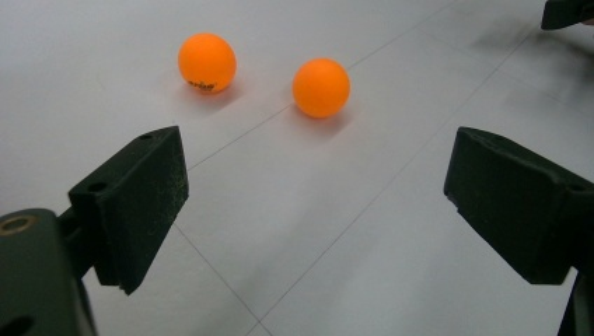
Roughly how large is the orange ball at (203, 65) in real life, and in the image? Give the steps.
Physical size: about 3.8 cm
Endpoints: (188, 81), (226, 42)
Size in the image = sqrt((226 - 188)^2 + (81 - 42)^2) = 54 px
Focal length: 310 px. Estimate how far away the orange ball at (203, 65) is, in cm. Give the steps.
Depth = focal length * physical size / size in the image = 310 * 3.8 / 54 = 21.8 cm
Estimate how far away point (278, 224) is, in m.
0.169
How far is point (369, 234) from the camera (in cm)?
17.1
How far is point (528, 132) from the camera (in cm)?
24.2
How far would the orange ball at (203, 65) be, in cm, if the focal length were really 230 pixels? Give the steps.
Depth = focal length * physical size / size in the image = 230 * 3.8 / 54 = 16.2 cm
